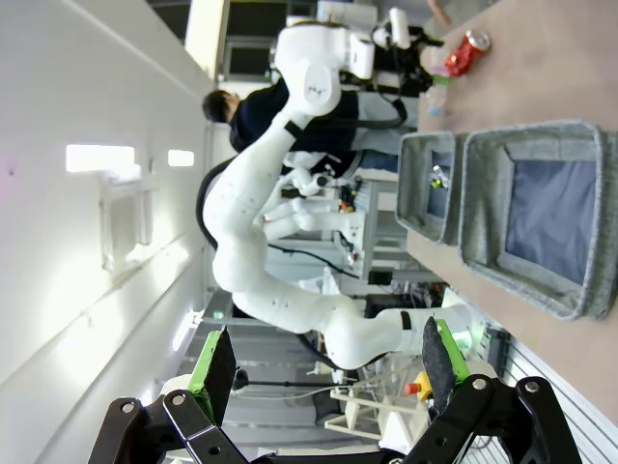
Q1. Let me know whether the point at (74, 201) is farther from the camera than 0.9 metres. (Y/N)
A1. Y

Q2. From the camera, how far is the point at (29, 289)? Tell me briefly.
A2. Depth: 1.54 metres.

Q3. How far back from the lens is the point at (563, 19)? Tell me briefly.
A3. It's 0.34 metres away.

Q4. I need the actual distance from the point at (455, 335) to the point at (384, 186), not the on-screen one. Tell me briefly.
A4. It's about 1.37 metres.

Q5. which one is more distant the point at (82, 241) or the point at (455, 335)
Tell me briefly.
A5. That's the point at (82, 241).

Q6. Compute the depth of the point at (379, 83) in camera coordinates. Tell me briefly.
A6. That's 0.64 metres.

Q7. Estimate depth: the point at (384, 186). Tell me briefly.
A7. Estimated at 2.09 metres.

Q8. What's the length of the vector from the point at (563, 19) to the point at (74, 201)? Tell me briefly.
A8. Around 2.57 metres.

